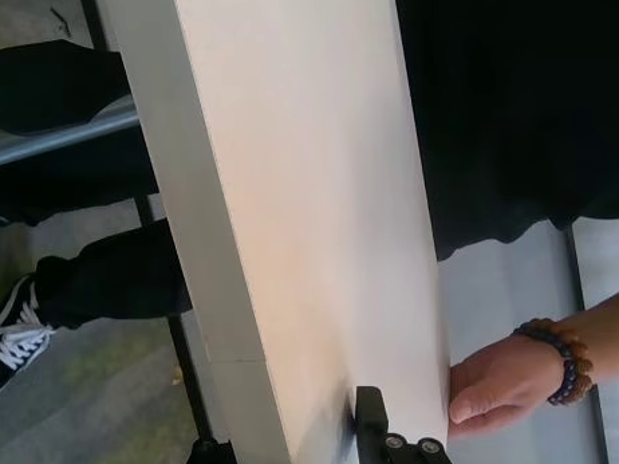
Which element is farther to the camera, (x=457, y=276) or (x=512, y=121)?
(x=457, y=276)

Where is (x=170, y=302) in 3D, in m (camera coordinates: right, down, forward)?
(-0.216, 0.109, 0.806)

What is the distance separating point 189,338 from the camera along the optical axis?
4.769 ft

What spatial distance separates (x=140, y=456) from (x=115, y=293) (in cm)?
60.4

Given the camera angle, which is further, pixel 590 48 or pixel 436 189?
pixel 436 189

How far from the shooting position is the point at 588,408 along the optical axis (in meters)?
1.149

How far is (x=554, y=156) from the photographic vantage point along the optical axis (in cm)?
50.5

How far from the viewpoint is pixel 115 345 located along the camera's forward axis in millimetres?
1215

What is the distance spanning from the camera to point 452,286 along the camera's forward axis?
1.206 metres

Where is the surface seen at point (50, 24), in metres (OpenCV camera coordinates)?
(-0.606, -0.484, 1.218)

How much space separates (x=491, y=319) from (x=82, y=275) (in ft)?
2.816

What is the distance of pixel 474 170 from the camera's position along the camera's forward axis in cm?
54.6

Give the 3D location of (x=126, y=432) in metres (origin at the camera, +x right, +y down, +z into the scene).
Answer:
(-0.430, 0.471, 1.193)

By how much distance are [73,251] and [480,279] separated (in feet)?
2.968

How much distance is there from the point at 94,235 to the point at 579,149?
1053 millimetres

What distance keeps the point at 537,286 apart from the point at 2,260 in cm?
108.4

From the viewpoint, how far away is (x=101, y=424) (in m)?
1.120

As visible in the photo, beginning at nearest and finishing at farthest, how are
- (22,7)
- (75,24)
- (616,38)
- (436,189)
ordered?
(616,38) → (436,189) → (22,7) → (75,24)

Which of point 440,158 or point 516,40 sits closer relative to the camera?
point 516,40

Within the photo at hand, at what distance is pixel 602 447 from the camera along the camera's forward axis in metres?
1.145

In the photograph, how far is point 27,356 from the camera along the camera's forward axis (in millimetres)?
874

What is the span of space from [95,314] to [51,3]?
81.3 centimetres

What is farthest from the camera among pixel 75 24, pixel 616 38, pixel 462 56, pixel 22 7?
pixel 75 24
